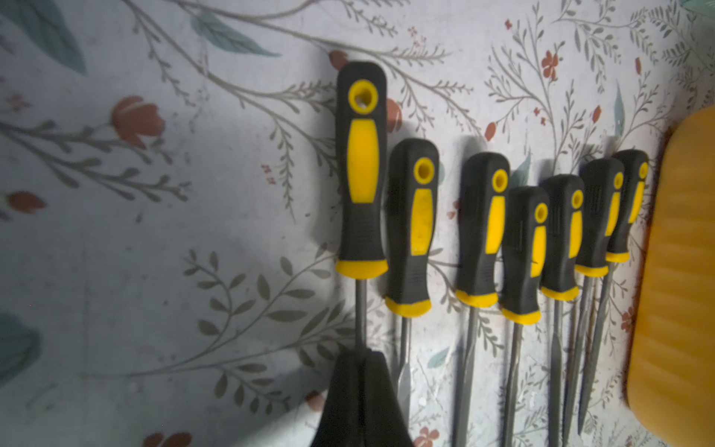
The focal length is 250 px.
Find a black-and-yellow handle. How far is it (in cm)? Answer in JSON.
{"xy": [485, 171], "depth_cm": 9.9}
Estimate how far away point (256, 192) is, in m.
0.078
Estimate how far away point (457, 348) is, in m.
0.118
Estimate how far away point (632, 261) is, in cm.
17.4
